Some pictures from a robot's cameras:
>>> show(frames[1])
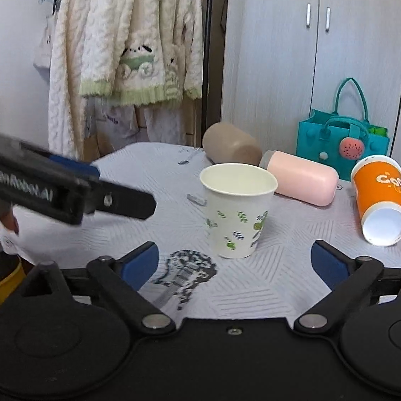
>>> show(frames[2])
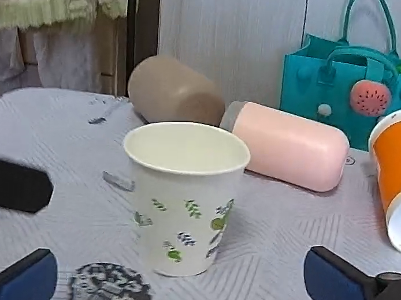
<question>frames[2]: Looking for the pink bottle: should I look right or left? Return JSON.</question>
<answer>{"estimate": "right"}</answer>
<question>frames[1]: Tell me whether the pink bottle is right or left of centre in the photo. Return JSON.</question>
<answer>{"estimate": "right"}</answer>
